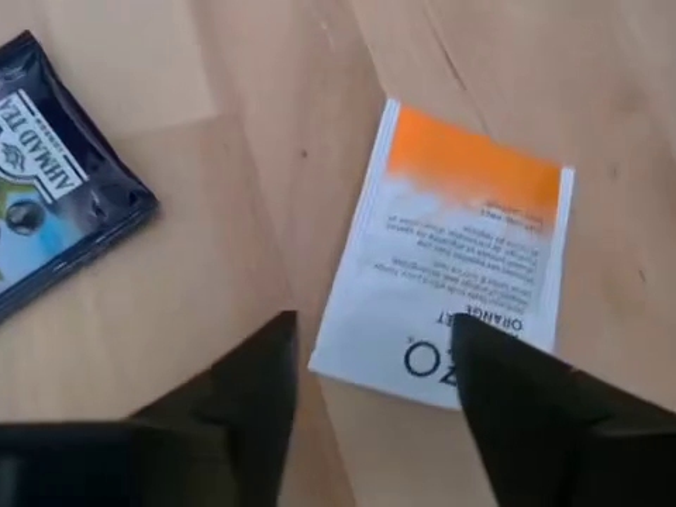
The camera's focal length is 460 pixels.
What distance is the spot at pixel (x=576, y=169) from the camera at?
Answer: about 15.0 cm
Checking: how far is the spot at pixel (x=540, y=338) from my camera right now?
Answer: about 13.4 cm
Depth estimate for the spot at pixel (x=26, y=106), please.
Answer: about 12.3 cm
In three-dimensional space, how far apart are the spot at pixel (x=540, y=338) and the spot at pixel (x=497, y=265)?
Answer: about 2.5 cm
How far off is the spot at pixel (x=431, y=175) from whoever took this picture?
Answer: about 13.9 cm
